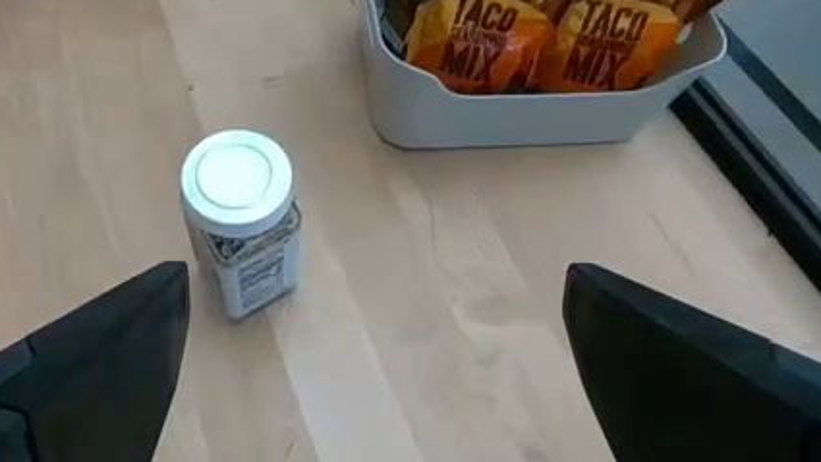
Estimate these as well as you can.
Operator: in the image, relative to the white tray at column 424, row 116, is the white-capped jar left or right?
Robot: Left.
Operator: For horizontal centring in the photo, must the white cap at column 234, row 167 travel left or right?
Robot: Right.
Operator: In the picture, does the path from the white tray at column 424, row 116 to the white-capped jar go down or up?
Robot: Down.
